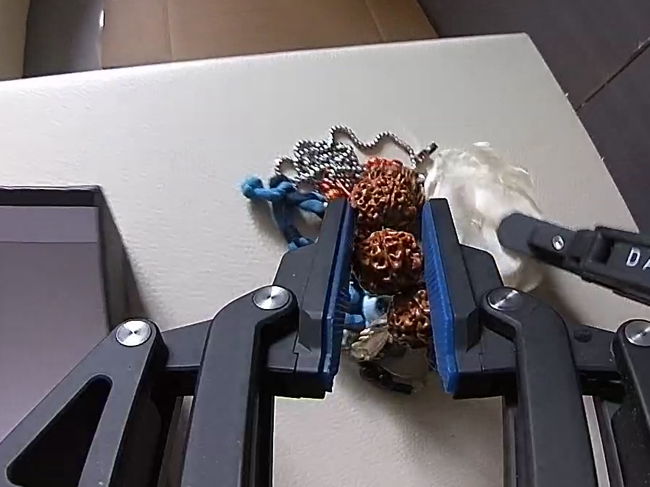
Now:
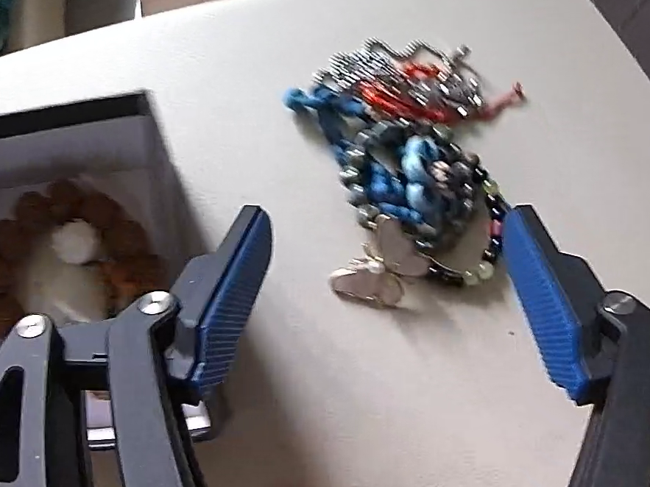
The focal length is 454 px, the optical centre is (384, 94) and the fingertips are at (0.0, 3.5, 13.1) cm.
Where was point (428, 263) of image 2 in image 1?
[375, 368]
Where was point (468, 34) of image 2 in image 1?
[437, 125]
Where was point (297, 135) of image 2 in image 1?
[253, 225]
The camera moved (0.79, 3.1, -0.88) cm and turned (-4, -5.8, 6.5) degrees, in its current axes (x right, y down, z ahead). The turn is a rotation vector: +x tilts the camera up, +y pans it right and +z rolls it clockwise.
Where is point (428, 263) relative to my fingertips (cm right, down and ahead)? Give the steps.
Match in image 1: (375, 368)
Lens distortion: too large to triangulate
Depth by eye ≈ 17.5 cm
Right of the camera ≈ 1.8 cm
Down from the camera ≈ 6.9 cm
Offset = (right, down, depth) − fingertips = (1.8, 6.9, 17.5) − (0.0, 3.5, 13.1) = (1.8, 3.4, 4.4) cm
Between the fingers? no
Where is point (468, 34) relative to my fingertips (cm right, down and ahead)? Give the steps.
Match in image 1: (437, 125)
Lens distortion: small
With the camera's turn undone = (437, 125) rotated by (4, 5.8, -6.5) degrees = (486, 85)
Shift in y = 85 − 34 = 51 px
Pixels from centre = 85 − 94 = -9 px
Depth = (focal length × move down − pixels from centre × move ahead) / shift = (454 × 3.1 − (-9) × (-0.88)) / 51 = (1407.4 − 7.92) / 51 = 1399.48 / 51 = 27.4 cm
Right of the camera ≈ 5.2 cm
Down from the camera ≈ -3.8 cm
Offset = (right, down, depth) − fingertips = (5.2, -3.8, 27.4) − (0.0, 3.5, 13.1) = (5.2, -7.3, 14.3) cm
Between the fingers? no
